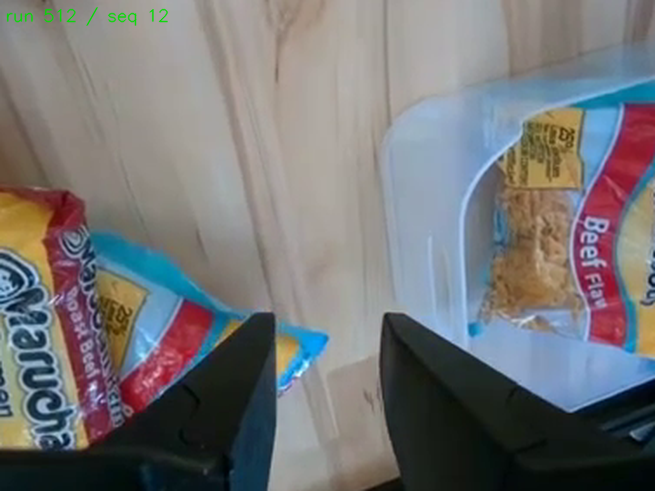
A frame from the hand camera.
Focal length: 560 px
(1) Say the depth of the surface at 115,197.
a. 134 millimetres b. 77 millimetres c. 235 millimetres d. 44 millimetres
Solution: c.
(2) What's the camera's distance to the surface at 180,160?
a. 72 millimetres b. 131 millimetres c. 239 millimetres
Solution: c.
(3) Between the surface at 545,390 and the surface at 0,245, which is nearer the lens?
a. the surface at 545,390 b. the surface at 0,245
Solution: b.
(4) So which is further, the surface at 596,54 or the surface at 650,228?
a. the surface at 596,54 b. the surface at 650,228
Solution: a.
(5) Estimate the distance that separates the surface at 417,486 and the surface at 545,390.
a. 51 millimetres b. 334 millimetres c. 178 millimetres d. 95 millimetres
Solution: b.
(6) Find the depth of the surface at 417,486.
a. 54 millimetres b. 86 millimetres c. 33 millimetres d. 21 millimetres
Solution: b.
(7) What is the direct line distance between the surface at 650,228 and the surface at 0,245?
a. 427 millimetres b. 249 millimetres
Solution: b.
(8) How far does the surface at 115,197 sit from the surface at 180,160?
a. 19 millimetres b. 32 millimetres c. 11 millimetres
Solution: b.
